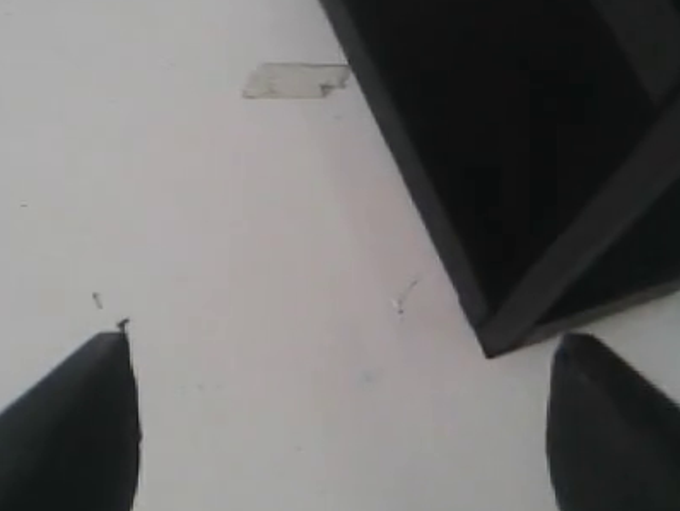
(1) i need the depth for the spot at (446, 363)
[A] 33.1 cm
[B] 16.3 cm
Solution: [A] 33.1 cm
(2) i need the depth for the spot at (340, 130)
[A] 37.7 cm
[B] 172.0 cm
[C] 80.5 cm
Solution: [A] 37.7 cm
(3) i need the depth for the spot at (257, 81)
[A] 38.3 cm
[B] 67.1 cm
[C] 21.8 cm
Solution: [A] 38.3 cm
(4) i need the depth for the spot at (205, 340)
[A] 11.1 cm
[B] 31.8 cm
[C] 53.8 cm
[D] 18.8 cm
Solution: [B] 31.8 cm
